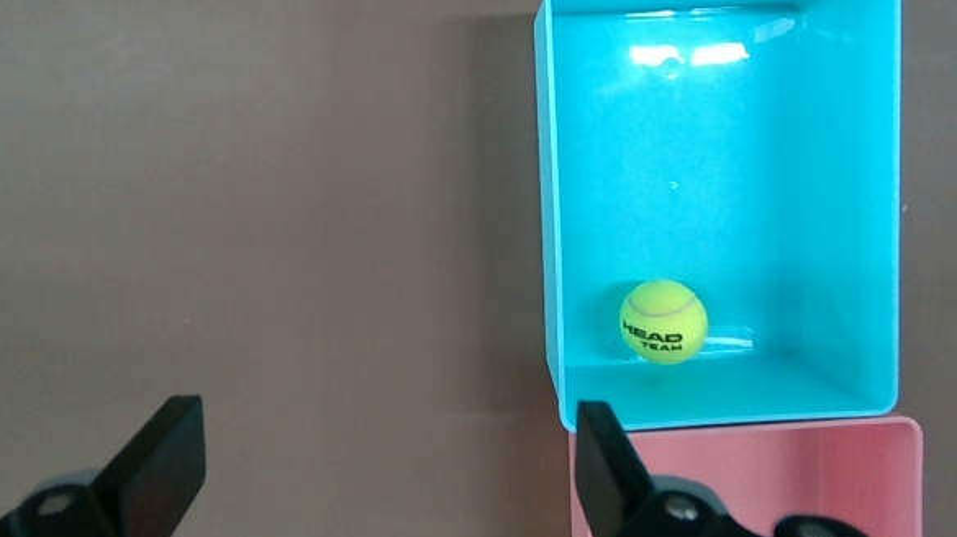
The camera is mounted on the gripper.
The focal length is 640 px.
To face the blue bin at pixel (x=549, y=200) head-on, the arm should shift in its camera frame up.
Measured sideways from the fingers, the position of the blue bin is 3.7 inches to the right.
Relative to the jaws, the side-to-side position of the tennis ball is 7.3 inches to the right.
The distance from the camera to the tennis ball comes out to 19.0 inches.
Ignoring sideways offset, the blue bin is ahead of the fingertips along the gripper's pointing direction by 11.7 inches.
